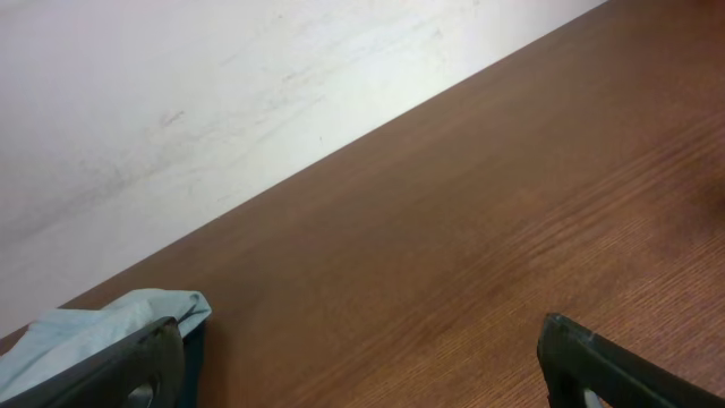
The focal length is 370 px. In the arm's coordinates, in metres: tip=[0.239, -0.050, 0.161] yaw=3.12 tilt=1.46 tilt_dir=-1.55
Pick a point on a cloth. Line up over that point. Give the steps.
Cloth: at (84, 329)
Where the gripper would land: below the image
Gap right in the image ~ -0.249 m
Gap up in the image ~ 0.115 m
Image right, in the arm's axes = (cos(yaw), sin(yaw)) = (cos(3.12), sin(3.12)) = (-1.000, 0.022)
Image up, in the arm's axes = (-sin(yaw), cos(yaw)) = (-0.022, -1.000)
Move = gap right * image right + gap up * image up = -0.249 * (-1.000, 0.022) + 0.115 * (-0.022, -1.000) = (0.246, -0.120) m
Target = tip + move = (0.239, -0.050) + (0.246, -0.120) = (0.485, -0.170) m
Distance to move = sqrt(0.246**2 + (-0.120)**2) = 0.274 m
Already lined up (within 0.02 m)? 0.274 >= 0.02, so no
